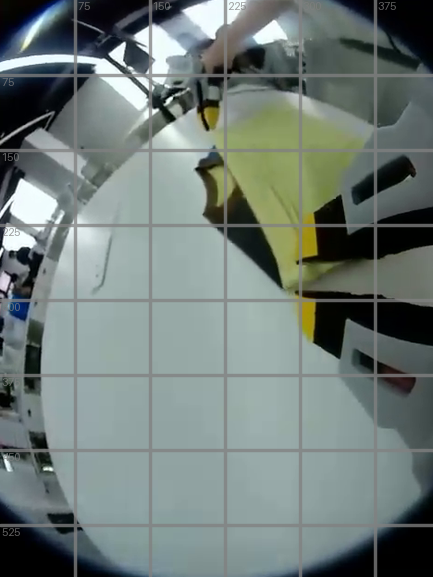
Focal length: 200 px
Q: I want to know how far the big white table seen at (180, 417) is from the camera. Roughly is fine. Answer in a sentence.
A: The big white table seen at (180, 417) sits 17 centimeters from the camera.
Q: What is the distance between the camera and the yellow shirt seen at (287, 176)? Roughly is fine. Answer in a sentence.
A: The estimated depth of the yellow shirt seen at (287, 176) from the camera is 19 centimeters.
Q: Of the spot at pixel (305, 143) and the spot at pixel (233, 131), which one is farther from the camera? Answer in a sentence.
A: Of the pair the spot at pixel (233, 131) and the spot at pixel (305, 143), the one farther out is the spot at pixel (233, 131).
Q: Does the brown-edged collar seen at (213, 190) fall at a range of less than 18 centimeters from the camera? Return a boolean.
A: false
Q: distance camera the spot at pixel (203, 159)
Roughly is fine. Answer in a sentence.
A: Seen from the camera, the spot at pixel (203, 159) lies at a depth of 29 centimeters.
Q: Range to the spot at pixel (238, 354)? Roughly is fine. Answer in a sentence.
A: The spot at pixel (238, 354) sits 16 centimeters from the camera.
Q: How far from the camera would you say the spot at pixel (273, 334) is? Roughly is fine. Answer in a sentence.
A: The spot at pixel (273, 334) appears at a camera distance of 15 centimeters.
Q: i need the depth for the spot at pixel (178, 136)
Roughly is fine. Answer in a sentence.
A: From the viewpoint of this photo, the spot at pixel (178, 136) is 46 centimeters away.
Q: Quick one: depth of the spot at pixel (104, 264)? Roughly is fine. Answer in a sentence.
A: From the viewpoint of this photo, the spot at pixel (104, 264) is 37 centimeters away.
